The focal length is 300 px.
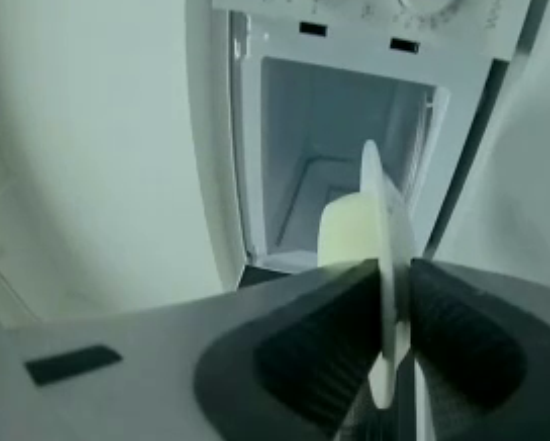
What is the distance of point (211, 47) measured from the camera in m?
0.97

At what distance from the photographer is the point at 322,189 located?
1.820ft

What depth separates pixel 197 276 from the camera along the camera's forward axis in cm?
174.6

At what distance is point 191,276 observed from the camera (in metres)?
1.76

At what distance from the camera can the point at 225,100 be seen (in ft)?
3.62

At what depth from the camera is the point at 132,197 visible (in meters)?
1.45

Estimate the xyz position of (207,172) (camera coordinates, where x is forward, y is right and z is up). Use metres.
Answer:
(1.272, -0.270, 0.177)

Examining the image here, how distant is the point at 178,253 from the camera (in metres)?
1.65

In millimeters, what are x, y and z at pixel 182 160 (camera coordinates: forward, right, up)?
(1186, -346, 205)

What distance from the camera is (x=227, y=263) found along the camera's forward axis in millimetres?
1758

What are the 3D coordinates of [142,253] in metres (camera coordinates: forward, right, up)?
(1.769, -0.704, -0.196)

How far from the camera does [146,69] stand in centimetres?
96.4
